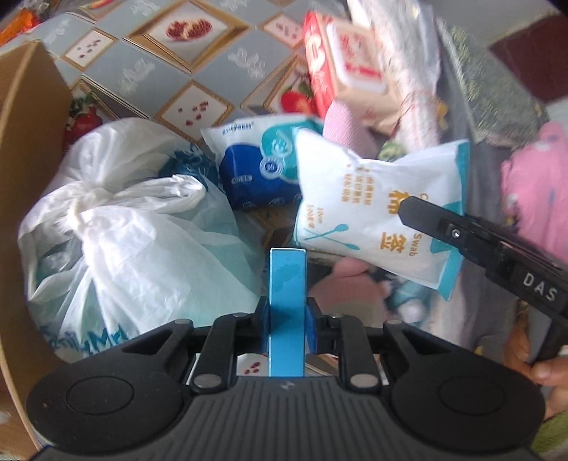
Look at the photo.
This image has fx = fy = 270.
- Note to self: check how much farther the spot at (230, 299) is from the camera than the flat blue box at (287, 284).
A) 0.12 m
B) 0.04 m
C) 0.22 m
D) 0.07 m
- B)
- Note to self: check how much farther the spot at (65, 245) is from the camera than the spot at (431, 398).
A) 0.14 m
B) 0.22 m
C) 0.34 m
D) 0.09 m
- D)
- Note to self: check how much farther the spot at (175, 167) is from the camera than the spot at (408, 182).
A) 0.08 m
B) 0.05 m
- B)
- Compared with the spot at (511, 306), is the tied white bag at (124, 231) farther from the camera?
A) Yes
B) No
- B)
